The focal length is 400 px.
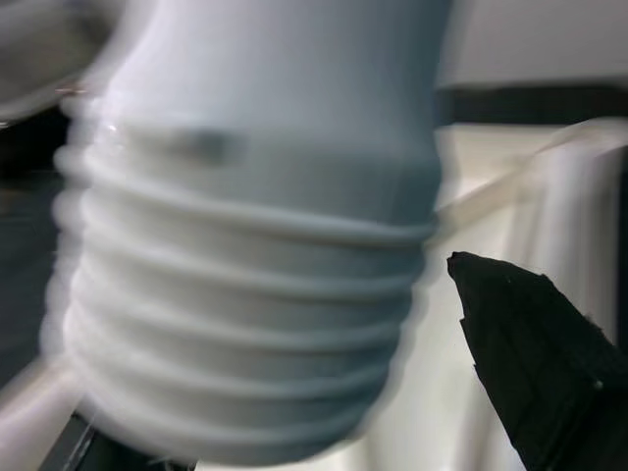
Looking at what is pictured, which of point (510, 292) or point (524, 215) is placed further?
point (524, 215)

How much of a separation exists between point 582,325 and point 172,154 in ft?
0.238

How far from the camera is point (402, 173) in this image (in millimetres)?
74

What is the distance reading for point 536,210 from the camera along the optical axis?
33.4 cm

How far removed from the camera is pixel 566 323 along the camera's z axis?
0.224ft

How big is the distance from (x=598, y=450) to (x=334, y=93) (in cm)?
7.1

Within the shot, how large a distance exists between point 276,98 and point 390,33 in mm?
26

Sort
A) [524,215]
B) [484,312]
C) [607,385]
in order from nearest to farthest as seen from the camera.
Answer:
[607,385] < [484,312] < [524,215]

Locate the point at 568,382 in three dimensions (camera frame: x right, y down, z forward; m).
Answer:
(0.038, 0.022, 0.062)

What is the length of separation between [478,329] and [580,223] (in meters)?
0.251

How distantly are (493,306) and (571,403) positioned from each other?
0.075 feet

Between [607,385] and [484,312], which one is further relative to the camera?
[484,312]

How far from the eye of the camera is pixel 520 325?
0.236 ft

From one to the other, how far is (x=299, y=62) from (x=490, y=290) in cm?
5.7

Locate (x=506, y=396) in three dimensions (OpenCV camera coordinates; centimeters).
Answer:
(3.6, 3.1, 7.7)

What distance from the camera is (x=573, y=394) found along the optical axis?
61 millimetres

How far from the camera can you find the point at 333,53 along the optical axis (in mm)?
70

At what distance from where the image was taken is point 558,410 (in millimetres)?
64

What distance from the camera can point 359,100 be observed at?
72 mm

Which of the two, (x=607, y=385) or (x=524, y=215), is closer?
(x=607, y=385)

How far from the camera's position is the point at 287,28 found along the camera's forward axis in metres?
0.068

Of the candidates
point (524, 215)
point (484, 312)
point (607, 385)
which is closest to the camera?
point (607, 385)

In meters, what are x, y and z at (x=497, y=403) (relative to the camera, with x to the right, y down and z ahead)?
(0.035, 0.033, 0.080)
